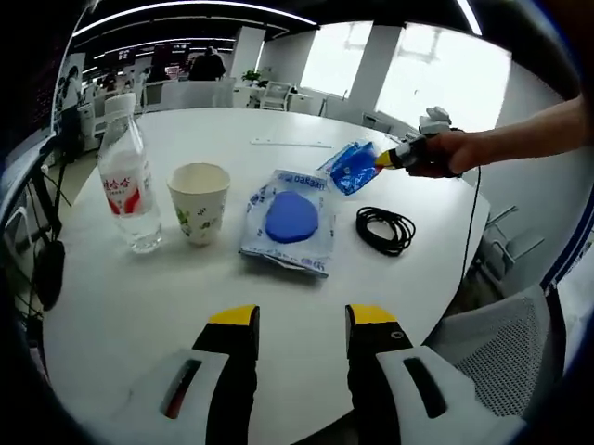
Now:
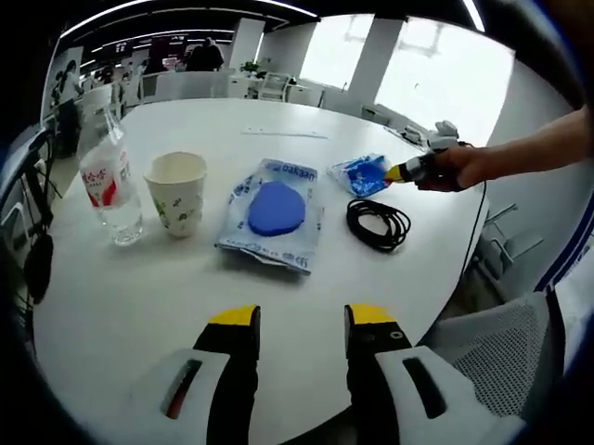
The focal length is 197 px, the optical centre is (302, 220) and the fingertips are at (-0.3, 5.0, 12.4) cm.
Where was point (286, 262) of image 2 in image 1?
[306, 267]
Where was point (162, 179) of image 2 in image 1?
[186, 189]
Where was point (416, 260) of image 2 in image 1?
[420, 262]
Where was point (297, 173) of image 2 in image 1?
[308, 183]
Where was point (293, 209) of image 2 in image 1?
[307, 217]
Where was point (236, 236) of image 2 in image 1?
[256, 243]
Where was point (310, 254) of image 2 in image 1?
[326, 259]
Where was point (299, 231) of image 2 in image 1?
[314, 237]
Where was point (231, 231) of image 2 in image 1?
[251, 238]
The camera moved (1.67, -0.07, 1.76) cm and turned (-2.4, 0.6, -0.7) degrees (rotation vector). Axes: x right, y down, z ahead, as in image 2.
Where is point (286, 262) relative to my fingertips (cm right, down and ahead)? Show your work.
Same point in image 1: (306, 267)
Lens distortion: small
Without the rotation = (306, 267) rotated by (2.4, -0.6, 0.7) degrees = (303, 258)
Shift in x = 303 − 286 = 17 px
Pixels from centre = 303 − 302 = 1 px
Depth = (focal length × move right − pixels from centre × move ahead) / shift = (197 × 1.67 − 1 × 1.76) / 17 = (328.99 − 1.76) / 17 = 327.23 / 17 = 19.2 cm
Right of the camera = (x − centre x) × depth / focal length = (286 − 302) × 19.2 / 197 = -1.6 cm
Down from the camera = (y − centre y) × depth / focal length = (262 − 220) × 19.2 / 197 = 4.1 cm
Offset = (right, down, depth) − fingertips = (-1.6, 4.1, 19.2) − (-0.3, 5.0, 12.4) = (-1.3, -0.9, 6.8) cm
Would the fingertips close on that exact spot? no
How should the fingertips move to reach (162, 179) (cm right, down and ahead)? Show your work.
Same point in image 1: (186, 189)
Lens distortion: too large to triangulate
Depth ≈ 17.8 cm
Right of the camera ≈ -15.9 cm
Down from the camera ≈ -4.7 cm
Offset = (right, down, depth) − fingertips = (-15.9, -4.7, 17.8) − (-0.3, 5.0, 12.4) = (-15.6, -9.7, 5.4) cm
Would the fingertips close on that exact spot? no
